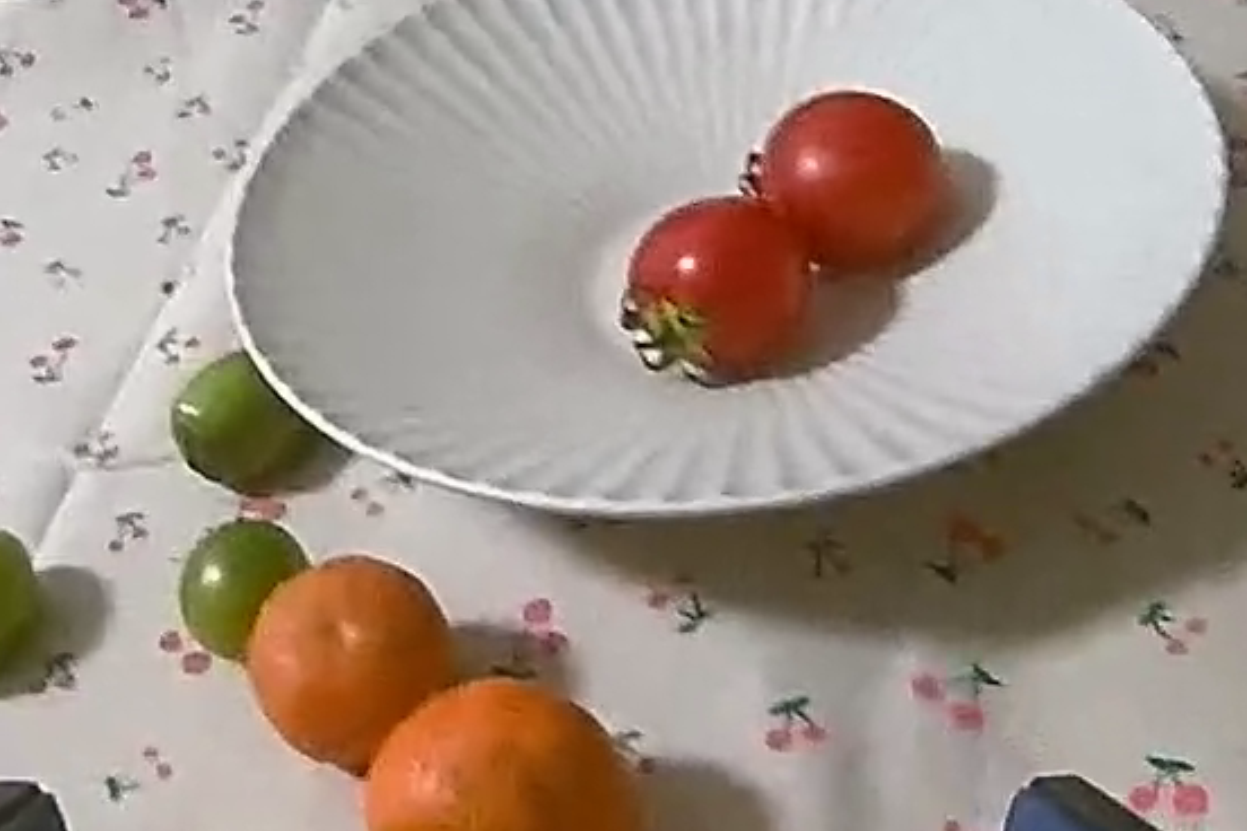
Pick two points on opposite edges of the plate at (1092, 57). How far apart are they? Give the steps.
Physical size: about 20.9 cm
Edges: (226, 256), (1228, 173)
Apparent size = sqrt((1228 - 226)^2 + (256 - 173)^2) = 1005 px
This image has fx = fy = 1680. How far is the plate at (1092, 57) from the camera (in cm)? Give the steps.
Distance from the camera = focal length * physical size / apparent size = 1680 * 20.9 / 1005 = 34.9 cm
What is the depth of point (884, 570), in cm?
31.5
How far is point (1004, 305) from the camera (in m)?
0.327
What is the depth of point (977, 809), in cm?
27.4
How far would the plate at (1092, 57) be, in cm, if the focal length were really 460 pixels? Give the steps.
Distance from the camera = focal length * physical size / apparent size = 460 * 20.9 / 1005 = 9.6 cm
